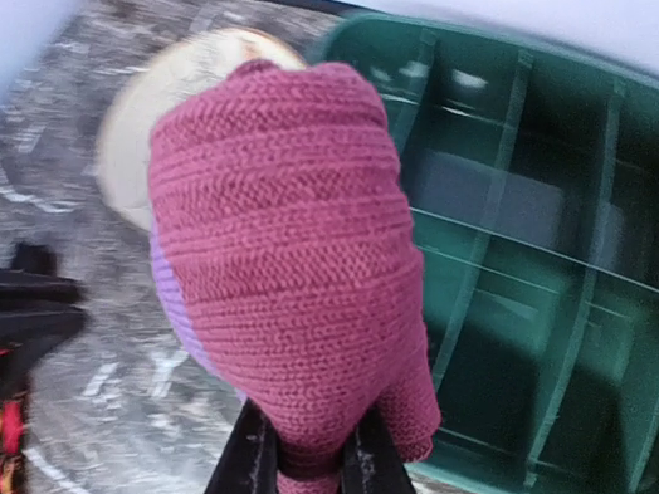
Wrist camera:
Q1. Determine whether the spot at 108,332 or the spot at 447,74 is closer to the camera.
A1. the spot at 447,74

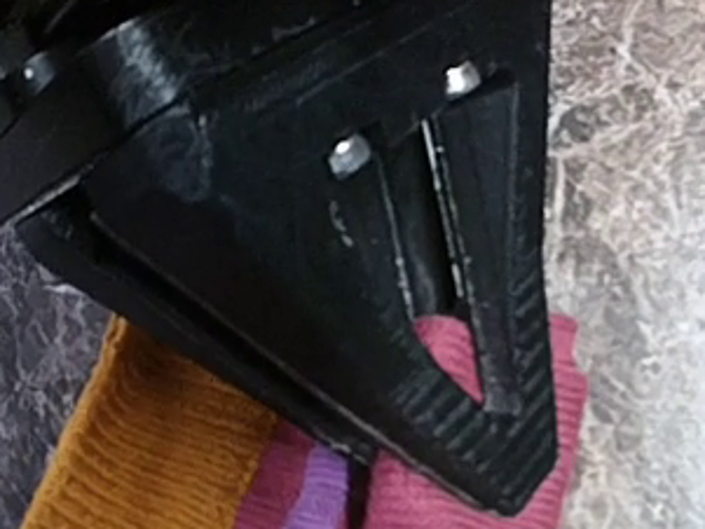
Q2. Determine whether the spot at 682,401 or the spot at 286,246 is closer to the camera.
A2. the spot at 286,246

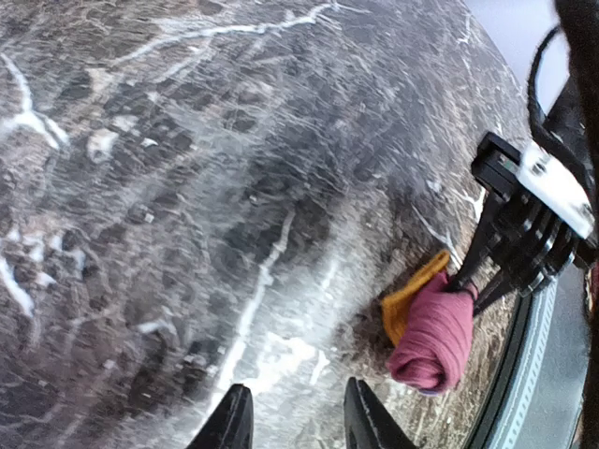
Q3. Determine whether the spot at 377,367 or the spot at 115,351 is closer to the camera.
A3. the spot at 115,351

